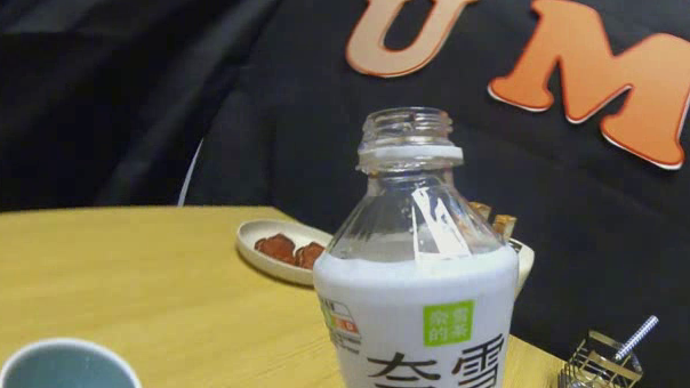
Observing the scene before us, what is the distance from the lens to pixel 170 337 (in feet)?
0.857

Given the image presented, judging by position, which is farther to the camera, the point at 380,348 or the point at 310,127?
the point at 310,127

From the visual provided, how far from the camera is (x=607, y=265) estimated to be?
435 mm

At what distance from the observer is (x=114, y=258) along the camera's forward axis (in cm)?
36.1

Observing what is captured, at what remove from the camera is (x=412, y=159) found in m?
0.092

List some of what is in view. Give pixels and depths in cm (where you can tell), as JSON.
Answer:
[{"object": "uncapped bottle", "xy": [423, 363], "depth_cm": 7.8}, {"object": "metal rod", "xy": [638, 337]}, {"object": "wooden table", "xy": [194, 317], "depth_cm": 29.8}]

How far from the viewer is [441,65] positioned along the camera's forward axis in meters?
0.657

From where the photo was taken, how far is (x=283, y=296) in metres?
0.364

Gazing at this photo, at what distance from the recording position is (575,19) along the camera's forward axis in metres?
0.512

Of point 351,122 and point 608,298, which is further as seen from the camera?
point 351,122

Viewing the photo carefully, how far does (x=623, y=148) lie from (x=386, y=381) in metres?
0.550

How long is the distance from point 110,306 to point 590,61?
28.67 inches

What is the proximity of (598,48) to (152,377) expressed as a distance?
0.743 metres

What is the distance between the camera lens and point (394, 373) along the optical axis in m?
0.080

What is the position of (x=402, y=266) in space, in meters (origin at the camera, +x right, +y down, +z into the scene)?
(0.012, 0.018, 0.080)

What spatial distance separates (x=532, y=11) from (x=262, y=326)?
0.716 meters

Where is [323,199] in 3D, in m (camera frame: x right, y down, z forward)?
(-0.045, 0.011, 0.798)

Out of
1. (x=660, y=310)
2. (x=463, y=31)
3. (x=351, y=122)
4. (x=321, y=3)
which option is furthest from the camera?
(x=321, y=3)
